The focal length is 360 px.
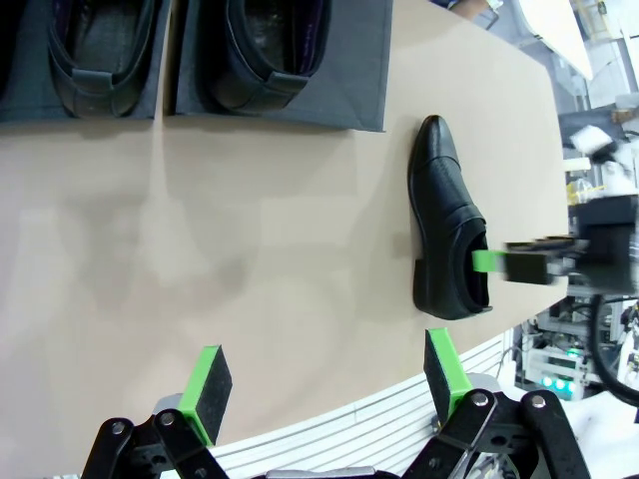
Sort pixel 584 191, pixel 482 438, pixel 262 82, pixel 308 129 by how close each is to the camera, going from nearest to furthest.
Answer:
pixel 482 438 → pixel 262 82 → pixel 308 129 → pixel 584 191

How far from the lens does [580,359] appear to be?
205.8 cm

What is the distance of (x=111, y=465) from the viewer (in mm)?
71

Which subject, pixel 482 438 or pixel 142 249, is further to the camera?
pixel 142 249

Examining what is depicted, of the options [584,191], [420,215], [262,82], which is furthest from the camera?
[584,191]

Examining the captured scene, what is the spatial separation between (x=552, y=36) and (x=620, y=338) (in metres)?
1.934

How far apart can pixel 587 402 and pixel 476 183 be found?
58.2 cm

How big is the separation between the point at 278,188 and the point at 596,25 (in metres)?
4.458

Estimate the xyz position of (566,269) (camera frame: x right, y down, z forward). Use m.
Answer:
(0.221, 0.022, 0.272)

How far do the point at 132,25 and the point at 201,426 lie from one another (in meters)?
0.279

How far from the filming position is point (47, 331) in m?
0.260

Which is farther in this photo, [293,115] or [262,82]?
[293,115]

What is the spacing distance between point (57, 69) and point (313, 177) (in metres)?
0.285

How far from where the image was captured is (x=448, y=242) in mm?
413

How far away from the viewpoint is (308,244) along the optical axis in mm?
396

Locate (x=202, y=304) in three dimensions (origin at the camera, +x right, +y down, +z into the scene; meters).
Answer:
(-0.115, 0.058, 0.338)

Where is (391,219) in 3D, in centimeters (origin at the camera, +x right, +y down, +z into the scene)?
(9.2, -3.4, 45.7)

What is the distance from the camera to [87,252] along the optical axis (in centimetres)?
28.1

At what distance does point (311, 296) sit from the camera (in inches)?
15.73

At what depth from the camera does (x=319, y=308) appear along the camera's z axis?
1.332 feet

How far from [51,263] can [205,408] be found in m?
0.259

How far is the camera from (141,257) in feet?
1.008

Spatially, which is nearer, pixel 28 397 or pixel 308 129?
pixel 28 397
